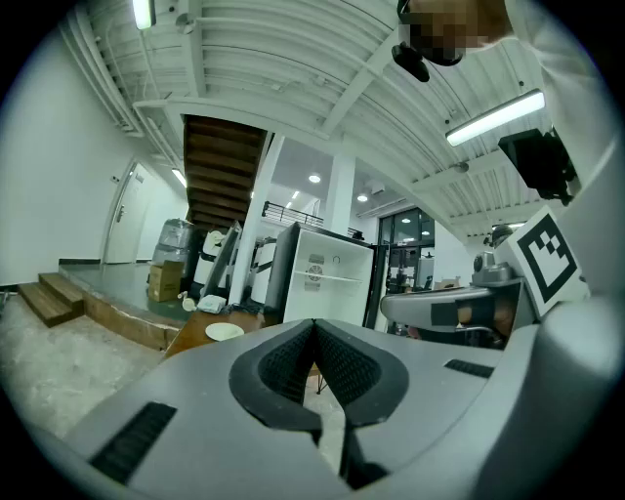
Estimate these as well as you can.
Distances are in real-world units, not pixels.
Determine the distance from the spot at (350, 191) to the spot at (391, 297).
A straight line from the spot at (350, 191) to the spot at (391, 297) would be 2.73 m long.

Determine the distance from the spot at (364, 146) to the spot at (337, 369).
A straight line from the spot at (364, 146) to the spot at (337, 369) would be 3.90 m long.

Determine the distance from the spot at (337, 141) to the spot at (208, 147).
A straight line from the spot at (337, 141) to the spot at (208, 147) would be 3.05 m long.

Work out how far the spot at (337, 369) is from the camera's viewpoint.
Along the camera's viewing axis, the spot at (337, 369) is 0.08 m out.

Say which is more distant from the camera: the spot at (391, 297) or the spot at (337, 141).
Of the spot at (391, 297) and the spot at (337, 141), the one farther from the camera is the spot at (337, 141).

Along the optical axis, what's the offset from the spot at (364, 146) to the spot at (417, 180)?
Subtracting the depth of the spot at (364, 146) from that of the spot at (417, 180) gives 0.64 m.

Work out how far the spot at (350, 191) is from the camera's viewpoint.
The distance between the camera and the spot at (350, 191) comes out to 2.55 m.

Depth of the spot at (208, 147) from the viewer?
The spot at (208, 147) has a depth from the camera of 2.66 m.

